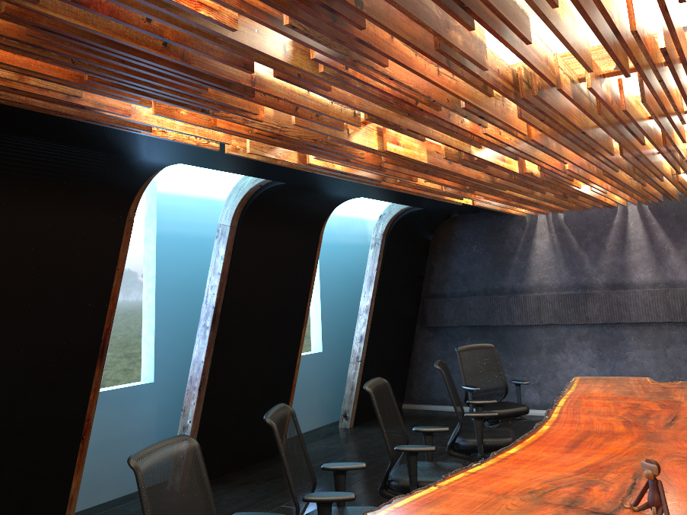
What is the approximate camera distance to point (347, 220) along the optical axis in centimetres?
1137

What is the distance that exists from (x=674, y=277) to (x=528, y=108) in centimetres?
655

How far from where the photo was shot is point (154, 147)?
4.98m

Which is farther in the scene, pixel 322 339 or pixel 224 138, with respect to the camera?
pixel 322 339

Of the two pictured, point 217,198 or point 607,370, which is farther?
point 607,370

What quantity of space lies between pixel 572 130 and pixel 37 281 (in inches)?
165

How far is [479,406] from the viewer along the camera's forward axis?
6804 mm

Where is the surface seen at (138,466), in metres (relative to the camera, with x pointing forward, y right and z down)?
(3.25, -0.93, 0.93)

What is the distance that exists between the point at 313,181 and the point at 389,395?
2.29 metres

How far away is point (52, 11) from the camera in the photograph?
7.49ft

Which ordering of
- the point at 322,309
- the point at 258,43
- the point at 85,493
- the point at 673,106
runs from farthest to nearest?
the point at 322,309, the point at 85,493, the point at 673,106, the point at 258,43

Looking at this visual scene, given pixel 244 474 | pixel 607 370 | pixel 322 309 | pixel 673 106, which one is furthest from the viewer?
pixel 322 309

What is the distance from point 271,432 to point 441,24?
6688 mm

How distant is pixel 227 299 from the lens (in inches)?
286

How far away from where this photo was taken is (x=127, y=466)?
7.37m

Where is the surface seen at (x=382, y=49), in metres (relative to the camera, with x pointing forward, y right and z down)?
(2.76, 0.17, -0.89)

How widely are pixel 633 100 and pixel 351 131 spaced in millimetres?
1893

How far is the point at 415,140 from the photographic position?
5259mm

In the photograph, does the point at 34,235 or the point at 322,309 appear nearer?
the point at 34,235

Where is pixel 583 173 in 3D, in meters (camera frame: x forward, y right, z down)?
(6.63, 2.42, -0.84)

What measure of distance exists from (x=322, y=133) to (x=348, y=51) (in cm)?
146

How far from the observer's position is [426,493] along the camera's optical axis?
388 cm

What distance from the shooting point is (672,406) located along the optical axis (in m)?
5.93
